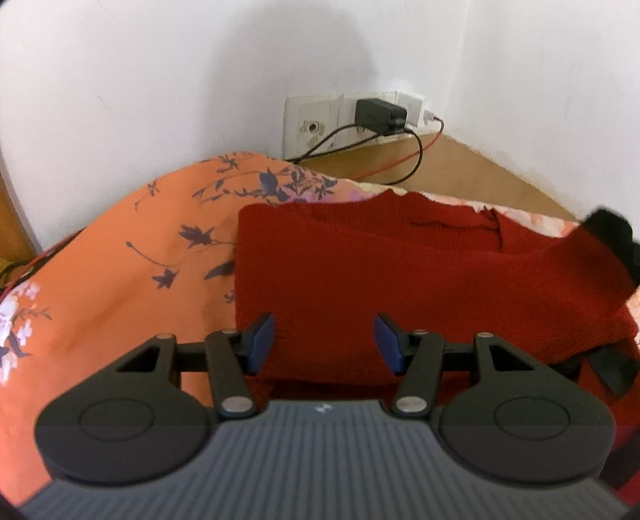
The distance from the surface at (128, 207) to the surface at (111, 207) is two centimetres.
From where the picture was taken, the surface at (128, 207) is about twenty-four centimetres away.
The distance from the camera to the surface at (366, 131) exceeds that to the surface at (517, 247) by fifteen centimetres.
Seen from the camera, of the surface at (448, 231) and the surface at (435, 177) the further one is the surface at (435, 177).
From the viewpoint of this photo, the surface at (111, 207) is twenty-four centimetres away.
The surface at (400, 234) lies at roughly twenty-nine centimetres from the camera.
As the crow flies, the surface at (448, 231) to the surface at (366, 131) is twenty-three centimetres.
